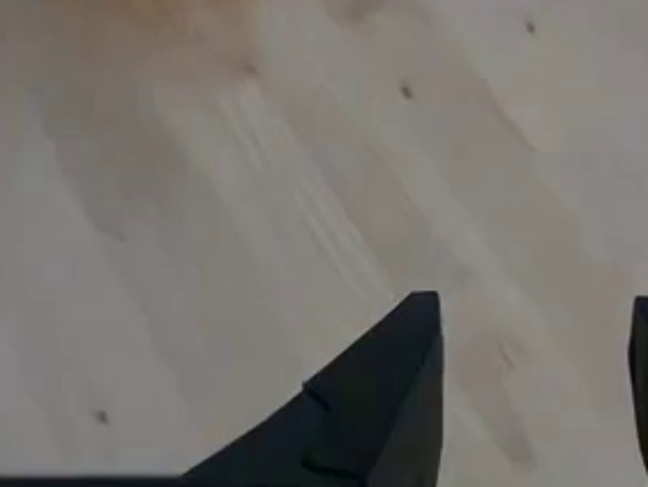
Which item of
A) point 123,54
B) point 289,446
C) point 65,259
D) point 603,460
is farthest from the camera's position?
point 123,54

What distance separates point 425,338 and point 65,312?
0.770 ft

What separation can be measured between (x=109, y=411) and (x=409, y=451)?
0.226 metres

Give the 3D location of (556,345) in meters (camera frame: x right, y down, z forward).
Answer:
(0.094, 0.041, 0.294)

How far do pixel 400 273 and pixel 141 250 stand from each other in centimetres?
10.0

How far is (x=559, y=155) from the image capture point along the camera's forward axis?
0.322 metres

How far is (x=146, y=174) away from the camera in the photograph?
0.318 meters

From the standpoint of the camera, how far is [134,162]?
0.319 metres

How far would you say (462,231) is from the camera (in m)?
0.310

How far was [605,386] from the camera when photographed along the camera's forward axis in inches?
11.34

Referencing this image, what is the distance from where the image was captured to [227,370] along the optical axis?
291mm

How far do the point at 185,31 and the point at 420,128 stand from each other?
0.368ft

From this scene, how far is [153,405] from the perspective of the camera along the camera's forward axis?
0.943 ft

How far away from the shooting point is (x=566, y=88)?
0.333 meters

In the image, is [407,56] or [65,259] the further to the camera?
[407,56]

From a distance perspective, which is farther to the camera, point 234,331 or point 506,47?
point 506,47

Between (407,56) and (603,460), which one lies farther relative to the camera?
(407,56)

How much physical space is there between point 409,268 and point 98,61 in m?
0.159

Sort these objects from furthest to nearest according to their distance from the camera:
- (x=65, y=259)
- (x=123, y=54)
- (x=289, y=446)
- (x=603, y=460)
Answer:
1. (x=123, y=54)
2. (x=65, y=259)
3. (x=603, y=460)
4. (x=289, y=446)

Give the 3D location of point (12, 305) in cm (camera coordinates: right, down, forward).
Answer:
(-11.2, 2.2, 30.0)

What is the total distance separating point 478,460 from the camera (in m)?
0.279

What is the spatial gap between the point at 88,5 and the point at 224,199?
0.364 ft

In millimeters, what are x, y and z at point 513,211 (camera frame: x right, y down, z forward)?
(81, -14, 313)
